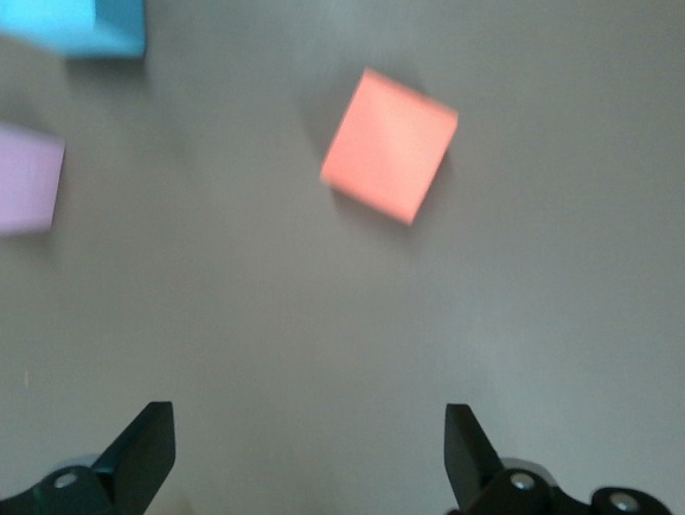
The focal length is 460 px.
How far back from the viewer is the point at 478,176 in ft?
1.041

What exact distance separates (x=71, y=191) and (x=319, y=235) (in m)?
0.189

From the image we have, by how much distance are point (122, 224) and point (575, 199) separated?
32.6 cm

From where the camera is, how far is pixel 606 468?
13.70 inches

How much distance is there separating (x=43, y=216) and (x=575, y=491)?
452 millimetres

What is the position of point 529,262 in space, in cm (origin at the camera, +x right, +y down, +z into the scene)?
(13.2, 0.4, 32.5)

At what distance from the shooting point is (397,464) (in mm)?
359

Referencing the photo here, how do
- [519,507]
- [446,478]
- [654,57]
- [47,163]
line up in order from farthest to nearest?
[446,478] > [47,163] > [654,57] > [519,507]

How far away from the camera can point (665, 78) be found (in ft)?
0.977

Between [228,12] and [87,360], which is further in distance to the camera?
[87,360]

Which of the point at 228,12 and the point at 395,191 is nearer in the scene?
the point at 395,191

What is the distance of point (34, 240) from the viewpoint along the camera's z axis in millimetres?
347

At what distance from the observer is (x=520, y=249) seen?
324 mm

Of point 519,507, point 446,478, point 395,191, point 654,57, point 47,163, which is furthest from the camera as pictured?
point 446,478

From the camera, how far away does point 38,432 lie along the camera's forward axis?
377 mm

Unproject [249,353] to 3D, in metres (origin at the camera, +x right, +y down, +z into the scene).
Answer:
(-0.071, 0.073, 0.352)

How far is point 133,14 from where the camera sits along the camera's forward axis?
30.2cm

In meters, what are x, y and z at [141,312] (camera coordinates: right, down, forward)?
(-0.155, 0.043, 0.352)

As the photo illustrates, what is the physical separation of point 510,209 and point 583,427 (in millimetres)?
175

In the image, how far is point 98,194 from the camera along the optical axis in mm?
338

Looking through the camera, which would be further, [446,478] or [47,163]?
[446,478]

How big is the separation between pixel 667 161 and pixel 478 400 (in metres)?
0.210

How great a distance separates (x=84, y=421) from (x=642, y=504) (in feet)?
1.309
